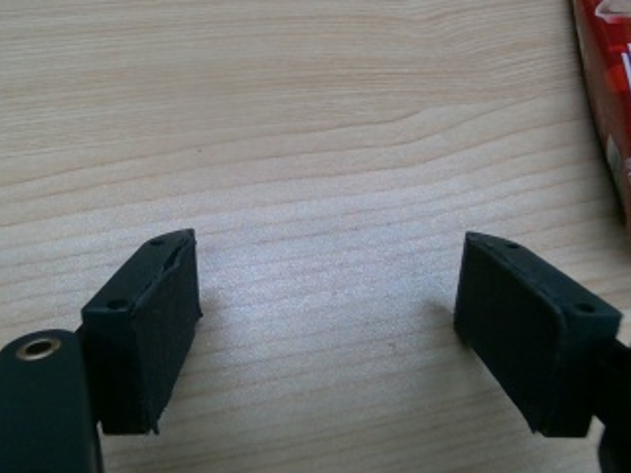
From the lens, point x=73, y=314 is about 104 mm away.
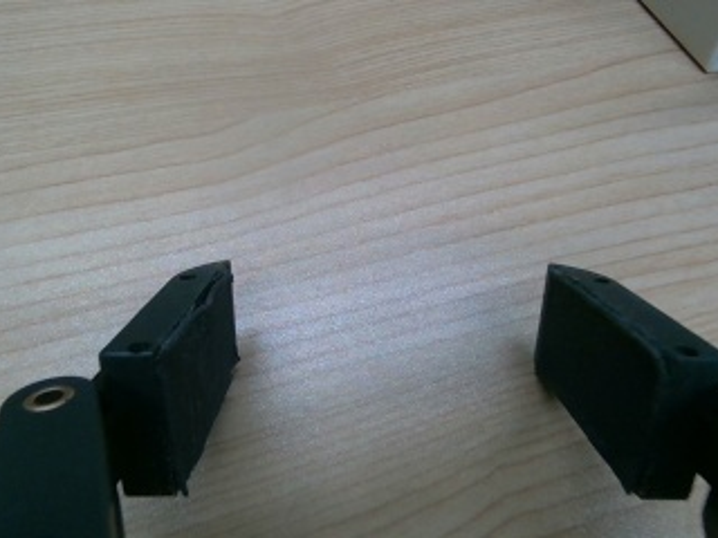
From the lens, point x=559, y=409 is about 105 mm away.
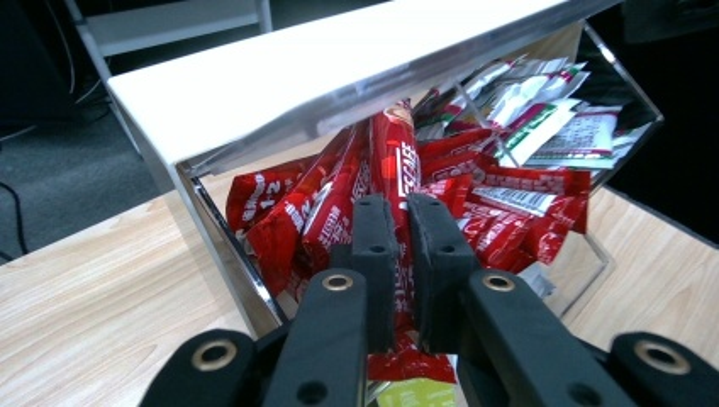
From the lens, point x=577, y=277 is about 304 mm away.
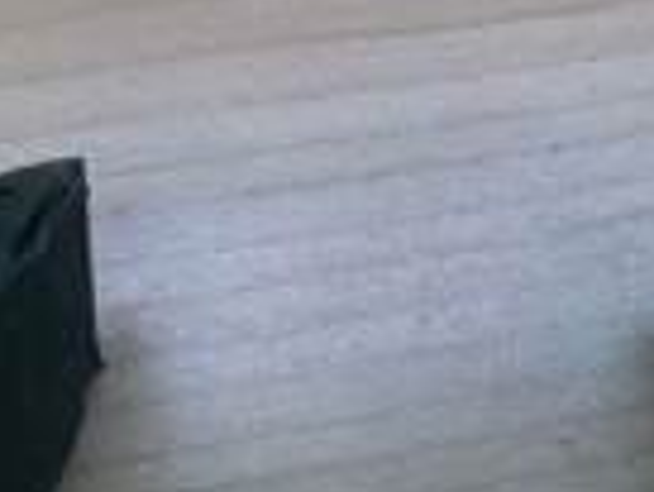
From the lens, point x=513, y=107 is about 124 mm away.
